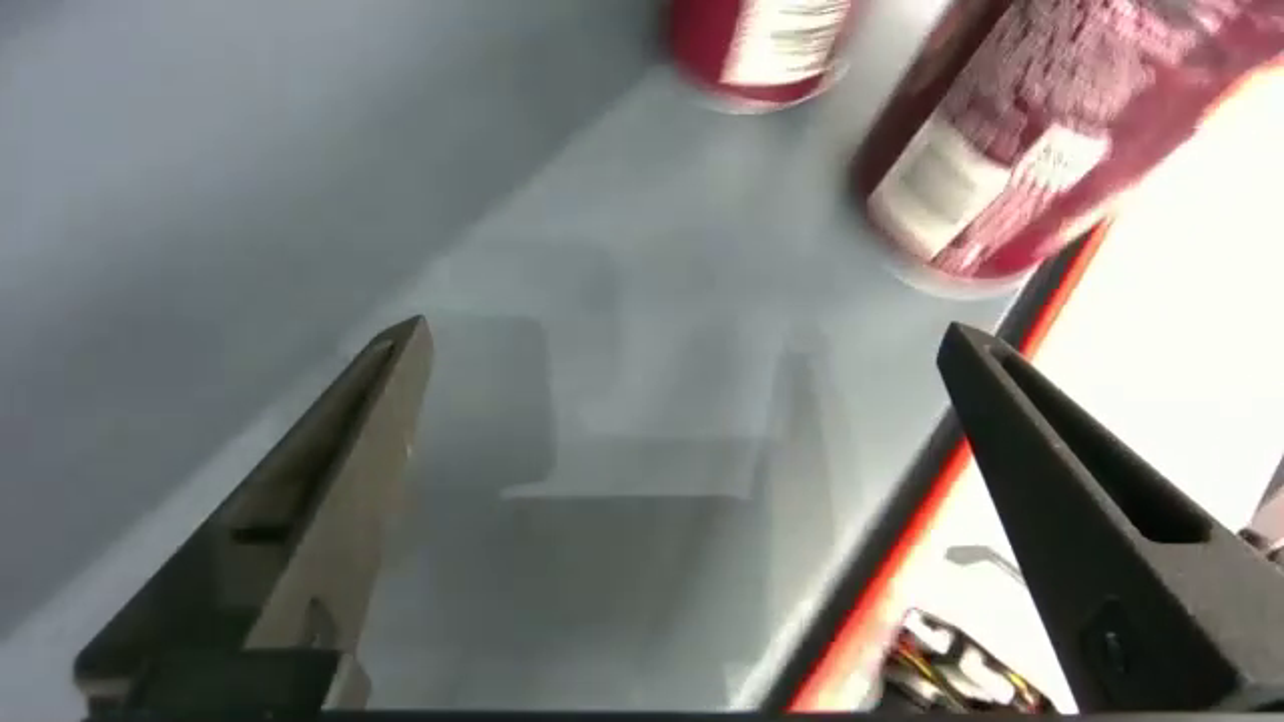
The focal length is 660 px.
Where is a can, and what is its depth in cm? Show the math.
Position in the image: (755, 49)
Edge pixels: (673, 56), (837, 56)
Size in pixels = 837 - 673 = 164 px
Real size ≈ 5.0 cm
Distance from the camera = focal length * real size / size in pixels = 660 * 5.0 / 164 = 20.1 cm
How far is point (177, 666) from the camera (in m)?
0.063
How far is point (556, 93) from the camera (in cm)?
19.8
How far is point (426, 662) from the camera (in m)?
0.138
